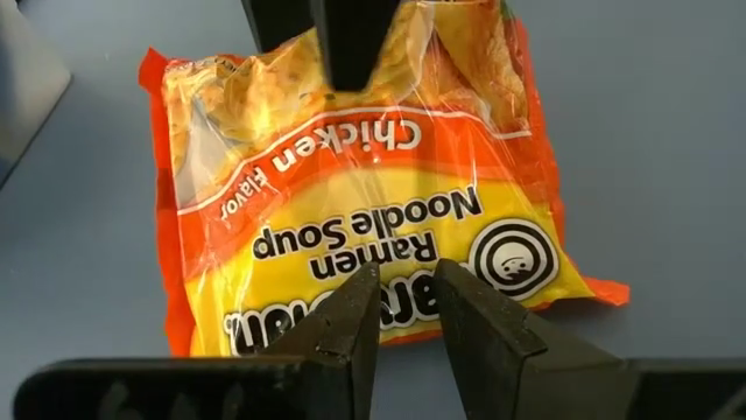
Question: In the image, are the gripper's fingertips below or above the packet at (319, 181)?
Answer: Below.

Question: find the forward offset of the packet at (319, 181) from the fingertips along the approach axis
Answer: 0.005 m.

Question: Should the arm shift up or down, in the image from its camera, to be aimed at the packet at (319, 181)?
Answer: Up.

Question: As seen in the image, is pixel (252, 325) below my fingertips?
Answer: Yes.

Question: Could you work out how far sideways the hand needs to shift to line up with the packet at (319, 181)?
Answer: 0.026 m to the left.

